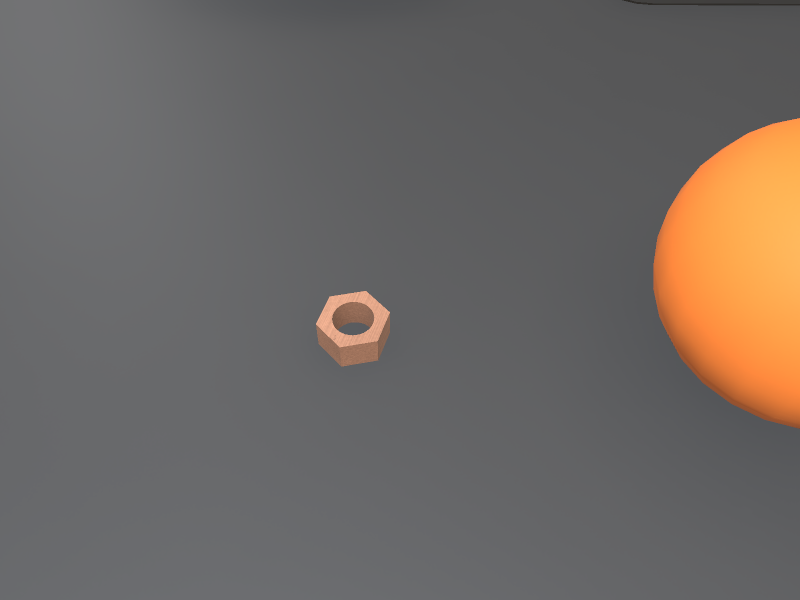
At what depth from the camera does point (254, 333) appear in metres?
0.23

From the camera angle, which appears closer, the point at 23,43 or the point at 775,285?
the point at 775,285

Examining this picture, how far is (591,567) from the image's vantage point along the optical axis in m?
0.18

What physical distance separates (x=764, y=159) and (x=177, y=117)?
215 mm

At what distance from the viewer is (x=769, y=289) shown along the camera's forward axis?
0.545ft

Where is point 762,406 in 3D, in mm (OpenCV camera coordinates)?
(90, 26, 184)

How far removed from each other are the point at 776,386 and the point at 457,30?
8.81 inches

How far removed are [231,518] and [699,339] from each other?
0.13m

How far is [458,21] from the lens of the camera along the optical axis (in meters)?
0.34

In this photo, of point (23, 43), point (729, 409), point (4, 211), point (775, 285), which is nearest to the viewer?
point (775, 285)

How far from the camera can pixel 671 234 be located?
0.19 m

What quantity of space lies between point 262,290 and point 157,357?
39 mm

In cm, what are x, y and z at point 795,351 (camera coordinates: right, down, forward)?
(8.9, 1.2, 16.7)

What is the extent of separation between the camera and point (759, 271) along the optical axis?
16.7 centimetres

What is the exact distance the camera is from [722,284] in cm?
17.4

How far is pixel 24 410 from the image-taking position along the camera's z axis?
21.2cm

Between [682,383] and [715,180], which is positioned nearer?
[715,180]

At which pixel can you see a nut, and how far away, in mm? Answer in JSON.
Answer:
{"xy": [352, 313], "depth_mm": 229}
